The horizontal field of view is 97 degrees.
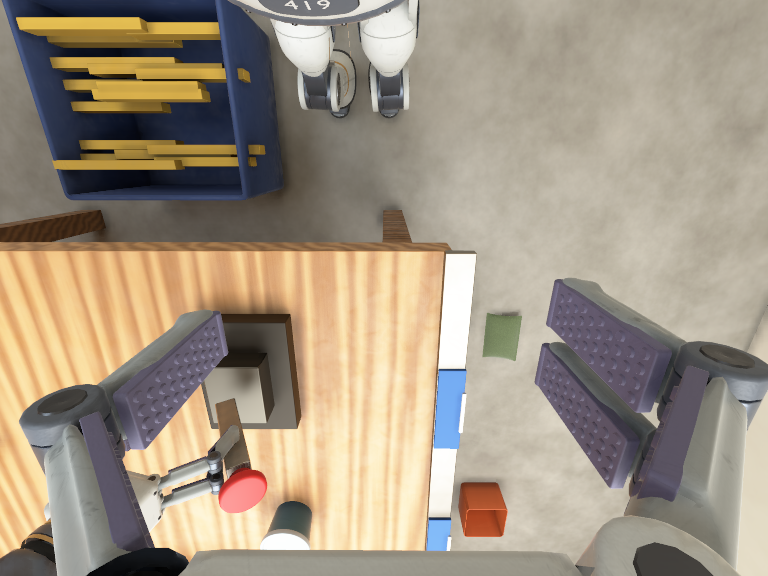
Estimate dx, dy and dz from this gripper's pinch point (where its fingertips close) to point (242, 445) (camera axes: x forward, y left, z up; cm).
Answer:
(30.6, 18.1, -18.5)

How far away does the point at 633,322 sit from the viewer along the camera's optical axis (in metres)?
0.088

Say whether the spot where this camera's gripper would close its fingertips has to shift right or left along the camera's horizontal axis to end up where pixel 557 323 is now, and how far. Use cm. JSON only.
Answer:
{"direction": "right", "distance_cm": 6.0}

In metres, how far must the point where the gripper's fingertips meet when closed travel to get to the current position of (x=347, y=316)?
0.459

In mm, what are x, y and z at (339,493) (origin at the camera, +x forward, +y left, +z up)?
(734, 96, -444)

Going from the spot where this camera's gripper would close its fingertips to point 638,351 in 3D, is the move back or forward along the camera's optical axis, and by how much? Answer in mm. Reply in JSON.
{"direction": "back", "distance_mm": 48}

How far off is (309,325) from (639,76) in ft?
4.444

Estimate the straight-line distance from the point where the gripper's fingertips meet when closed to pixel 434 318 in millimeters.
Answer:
464

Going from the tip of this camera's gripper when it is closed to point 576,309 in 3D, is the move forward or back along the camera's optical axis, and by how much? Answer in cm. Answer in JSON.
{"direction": "back", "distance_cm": 2.2}

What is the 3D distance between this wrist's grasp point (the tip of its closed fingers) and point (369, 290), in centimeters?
43.8

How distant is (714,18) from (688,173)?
46.8 centimetres

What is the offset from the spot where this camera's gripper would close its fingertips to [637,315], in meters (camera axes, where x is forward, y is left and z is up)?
(-0.037, -0.069, 0.009)

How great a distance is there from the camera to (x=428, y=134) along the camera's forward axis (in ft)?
3.915

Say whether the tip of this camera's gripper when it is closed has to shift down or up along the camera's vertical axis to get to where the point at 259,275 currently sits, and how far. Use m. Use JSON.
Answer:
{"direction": "up", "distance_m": 0.037}

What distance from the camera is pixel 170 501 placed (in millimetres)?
372

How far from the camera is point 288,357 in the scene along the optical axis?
0.572 metres

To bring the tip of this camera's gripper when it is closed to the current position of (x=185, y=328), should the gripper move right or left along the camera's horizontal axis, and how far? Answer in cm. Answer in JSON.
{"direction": "left", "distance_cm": 6.5}

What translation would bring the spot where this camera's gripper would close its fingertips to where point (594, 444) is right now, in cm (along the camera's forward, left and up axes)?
(-3.0, -6.1, -2.9)

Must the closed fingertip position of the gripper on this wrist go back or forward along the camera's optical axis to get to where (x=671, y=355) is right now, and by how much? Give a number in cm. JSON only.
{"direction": "back", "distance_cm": 4.8}

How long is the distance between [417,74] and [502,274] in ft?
2.594
